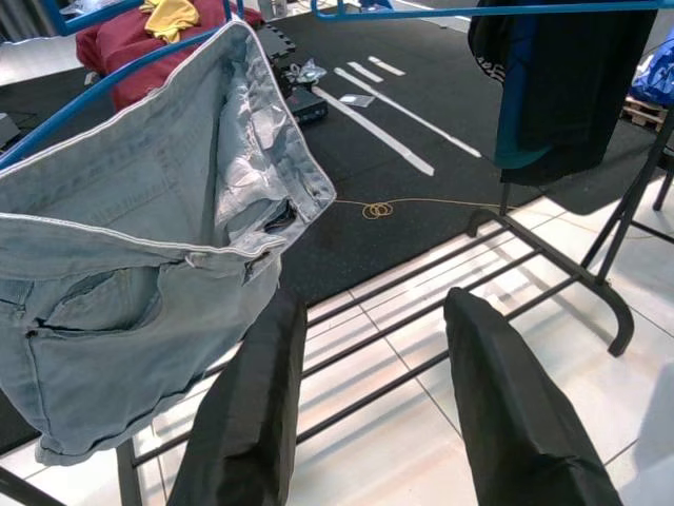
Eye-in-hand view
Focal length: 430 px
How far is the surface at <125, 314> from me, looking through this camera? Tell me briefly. Roughly 312 mm.
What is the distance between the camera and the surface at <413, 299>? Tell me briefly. Approximately 1074 mm.
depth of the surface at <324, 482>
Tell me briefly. Depth: 774 mm.
